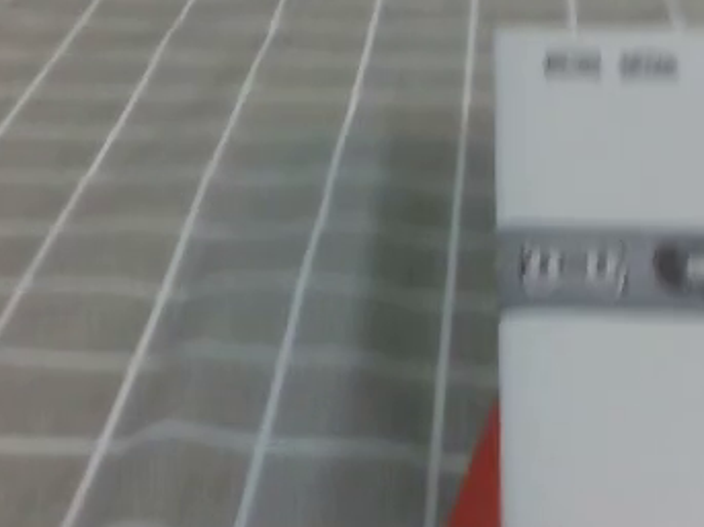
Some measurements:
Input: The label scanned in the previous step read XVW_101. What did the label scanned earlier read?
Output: The label read XVW_101.
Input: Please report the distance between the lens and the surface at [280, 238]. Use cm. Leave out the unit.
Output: 46.2
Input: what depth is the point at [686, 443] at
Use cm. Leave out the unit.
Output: 27.3
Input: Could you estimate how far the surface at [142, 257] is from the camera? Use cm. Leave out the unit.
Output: 45.8
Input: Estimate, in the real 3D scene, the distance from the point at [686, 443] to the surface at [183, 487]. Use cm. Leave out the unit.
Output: 14.3
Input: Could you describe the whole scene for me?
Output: A blurry view shows a grey-brown surface crossed by a grid of pale lines. On the right is a white item with a grey band and some unreadable dark and light markings. A bit of something red shows beside its lower left edge.
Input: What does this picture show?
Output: It shows a white item with a grey band at the right, over a grey-brown surface patterned with pale grid lines, with a bit of red beside it.
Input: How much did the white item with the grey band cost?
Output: Can't tell from the photo.
